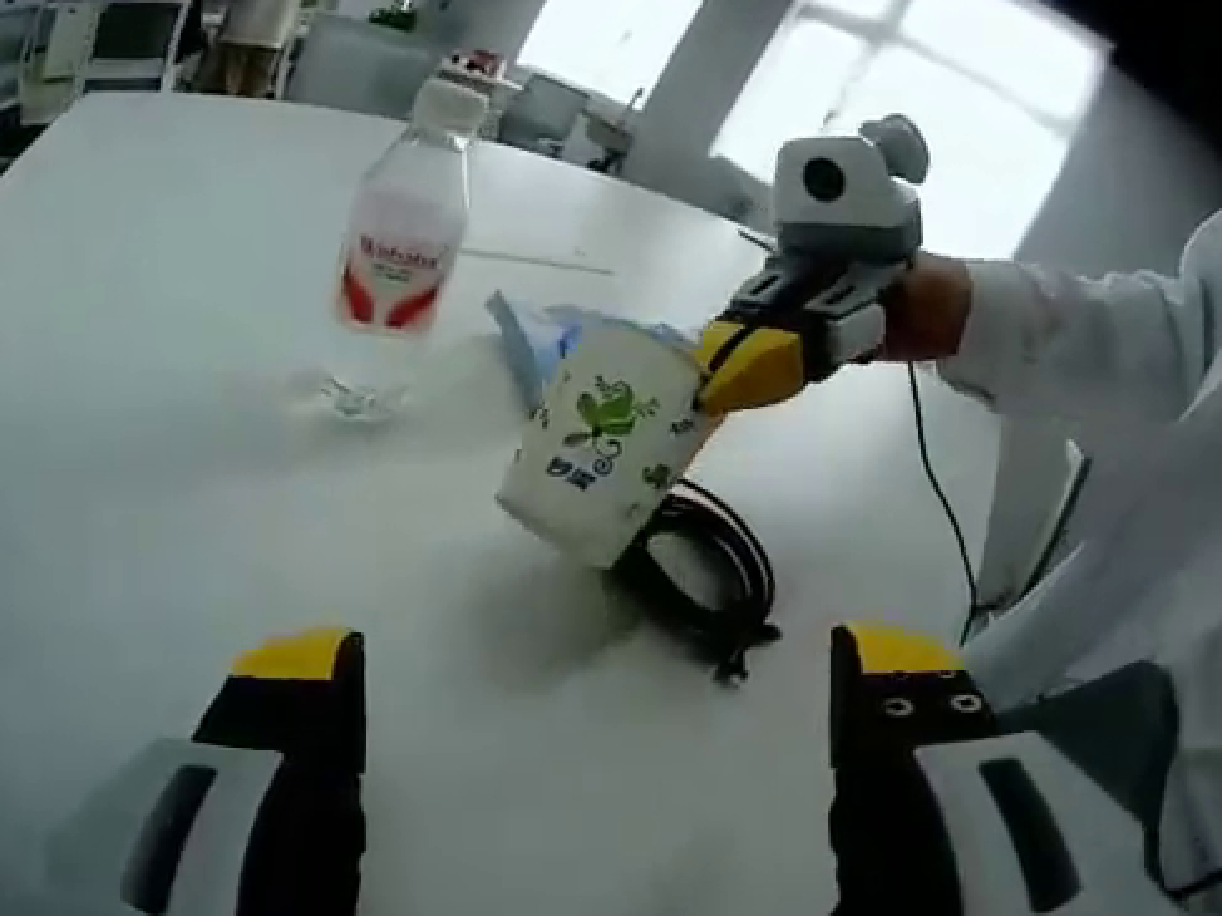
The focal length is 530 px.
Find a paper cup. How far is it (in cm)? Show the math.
Position in the image: (618, 427)
Edges: (540, 536), (674, 342)
Apparent span = sqrt((674 - 540)**2 + (536 - 342)**2) = 236 px
Physical span ~ 9.0 cm
Depth = focal length * physical span / apparent span = 530 * 9.0 / 236 = 20.2 cm
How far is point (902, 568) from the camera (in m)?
0.403
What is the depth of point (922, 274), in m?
0.253
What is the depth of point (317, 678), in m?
0.078
